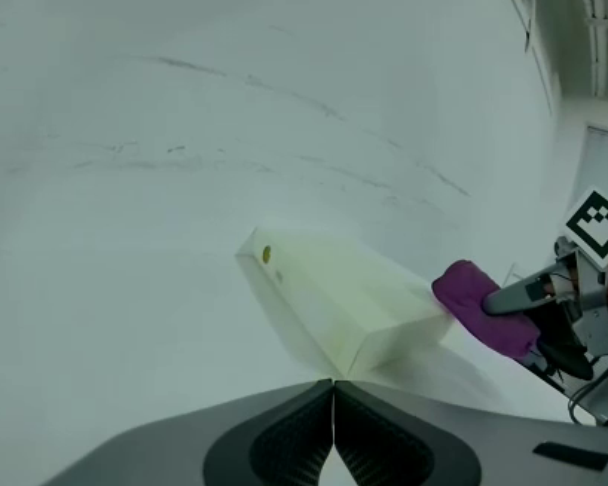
range to the point at <162, 364>:
16.8 centimetres
the point at <363, 223> range from camera:
56.7 centimetres
measured distance the point at <191, 293> to the point at <162, 364>:
12.8 centimetres
range the point at <501, 332> to the point at <226, 372>:
29.6 centimetres
